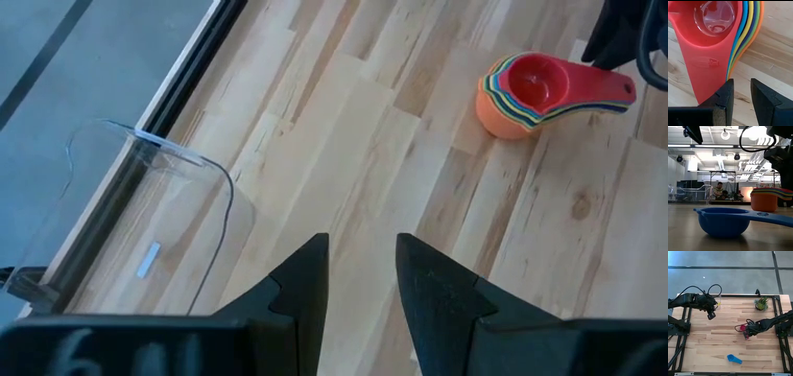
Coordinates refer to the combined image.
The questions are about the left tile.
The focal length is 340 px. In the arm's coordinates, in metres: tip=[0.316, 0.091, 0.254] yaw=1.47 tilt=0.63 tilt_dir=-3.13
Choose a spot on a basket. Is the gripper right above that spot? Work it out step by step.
Basket: at (157, 225)
Where the gripper would land: (366, 277)
Gap right in the image ≈ -0.240 m
Gap up in the image ≈ 0.057 m
Image right, in the arm's axes = (cos(yaw), sin(yaw)) = (cos(1.47), sin(1.47)) = (0.101, 0.995)
Image up, in the arm's axes = (-sin(yaw), cos(yaw)) = (-0.995, 0.101)
Move = gap right * image right + gap up * image up = -0.240 * (0.101, 0.995) + 0.057 * (-0.995, 0.101) = (-0.081, -0.233) m
Goal = tip + move = (0.316, 0.091) + (-0.081, -0.233) = (0.235, -0.142) m
Length of the move = sqrt((-0.081)^2 + (-0.233)^2) = 0.247 m
Lined up (within 0.02 m)? 0.247 >= 0.02, so no
